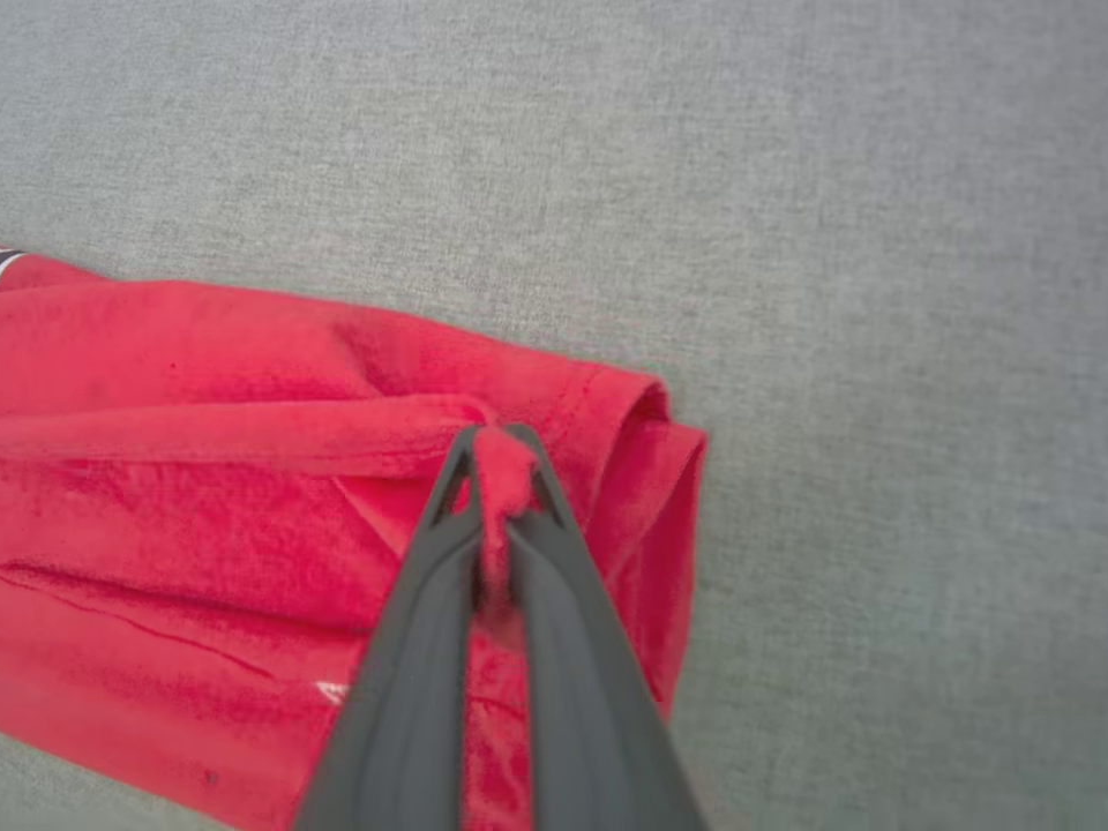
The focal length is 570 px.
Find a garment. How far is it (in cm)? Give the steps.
Location: (105, 465)
Edge pixels: (142, 787), (245, 290)
Span in the image = sqrt((245 - 142)^2 + (787 - 290)^2) = 508 px
True span ≈ 15.4 cm
Depth = focal length * true span / span in the image = 570 * 15.4 / 508 = 17.3 cm
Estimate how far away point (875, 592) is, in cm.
13.0
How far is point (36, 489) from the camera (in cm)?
19.1
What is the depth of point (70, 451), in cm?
17.5
